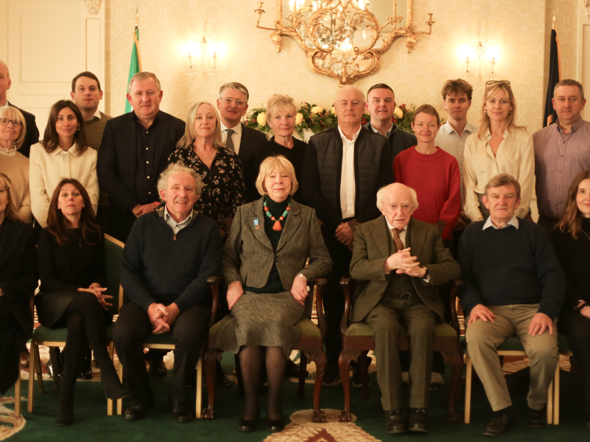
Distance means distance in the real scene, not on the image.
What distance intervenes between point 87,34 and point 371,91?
4.91m

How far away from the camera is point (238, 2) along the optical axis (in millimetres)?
7779

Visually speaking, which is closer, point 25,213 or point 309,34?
point 25,213

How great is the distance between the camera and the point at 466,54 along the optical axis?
7622 mm

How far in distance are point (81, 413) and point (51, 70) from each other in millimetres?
5741

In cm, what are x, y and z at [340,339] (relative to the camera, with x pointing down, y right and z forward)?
(76, 30, 376)

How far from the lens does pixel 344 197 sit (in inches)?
153

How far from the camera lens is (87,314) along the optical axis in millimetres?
3259

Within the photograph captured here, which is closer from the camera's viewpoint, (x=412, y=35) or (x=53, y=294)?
(x=53, y=294)

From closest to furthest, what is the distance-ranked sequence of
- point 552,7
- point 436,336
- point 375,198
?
point 436,336 < point 375,198 < point 552,7

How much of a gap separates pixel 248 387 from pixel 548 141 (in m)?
2.65

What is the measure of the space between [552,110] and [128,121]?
546 centimetres

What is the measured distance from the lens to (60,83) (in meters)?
7.75

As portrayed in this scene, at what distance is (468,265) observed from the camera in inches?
136

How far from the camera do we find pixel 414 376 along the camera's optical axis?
3.07 meters

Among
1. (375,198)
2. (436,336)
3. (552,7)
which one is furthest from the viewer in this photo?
(552,7)

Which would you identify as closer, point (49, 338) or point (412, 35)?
point (49, 338)

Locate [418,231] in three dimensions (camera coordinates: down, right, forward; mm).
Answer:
(60, 728, 3417)

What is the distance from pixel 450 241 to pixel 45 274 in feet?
8.45

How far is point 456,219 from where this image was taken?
150 inches

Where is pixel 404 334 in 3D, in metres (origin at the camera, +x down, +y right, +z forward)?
(0.62, 0.59, 3.17)

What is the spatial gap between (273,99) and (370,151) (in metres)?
0.80

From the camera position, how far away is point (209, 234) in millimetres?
3461
